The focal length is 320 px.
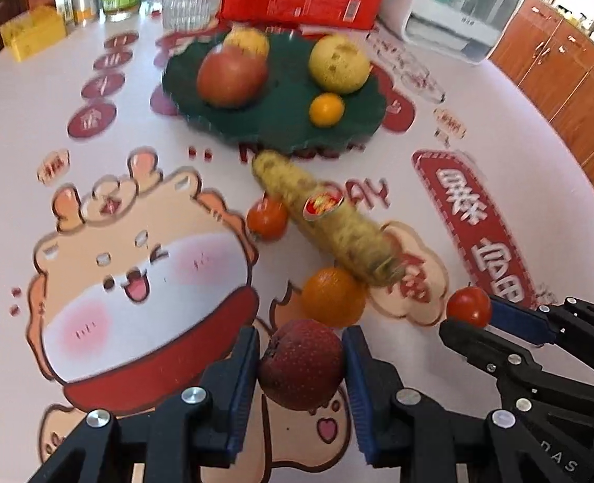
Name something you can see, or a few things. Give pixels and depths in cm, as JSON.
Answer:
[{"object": "dark red fruit", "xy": [301, 363], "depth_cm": 10.0}]

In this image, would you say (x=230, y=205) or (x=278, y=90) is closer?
(x=230, y=205)

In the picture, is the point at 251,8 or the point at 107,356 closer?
the point at 107,356

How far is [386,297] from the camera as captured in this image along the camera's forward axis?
228 mm

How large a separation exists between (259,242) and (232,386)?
0.501ft

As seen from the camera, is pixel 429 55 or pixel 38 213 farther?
pixel 429 55

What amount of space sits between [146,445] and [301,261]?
17.6 cm

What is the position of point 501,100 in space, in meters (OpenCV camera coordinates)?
(0.409, -0.287, 0.503)

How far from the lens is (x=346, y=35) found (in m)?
0.471

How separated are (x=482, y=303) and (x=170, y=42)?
0.469 m

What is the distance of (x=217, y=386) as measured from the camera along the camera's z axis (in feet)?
0.271

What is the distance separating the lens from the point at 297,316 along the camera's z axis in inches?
8.16

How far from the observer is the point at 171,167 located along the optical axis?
249mm

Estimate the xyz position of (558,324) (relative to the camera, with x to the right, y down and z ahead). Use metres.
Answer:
(0.149, 0.045, 0.133)

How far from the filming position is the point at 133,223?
8.52 inches

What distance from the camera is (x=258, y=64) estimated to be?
26.4cm

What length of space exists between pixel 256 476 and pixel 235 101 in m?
0.294

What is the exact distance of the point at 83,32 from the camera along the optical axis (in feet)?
1.199
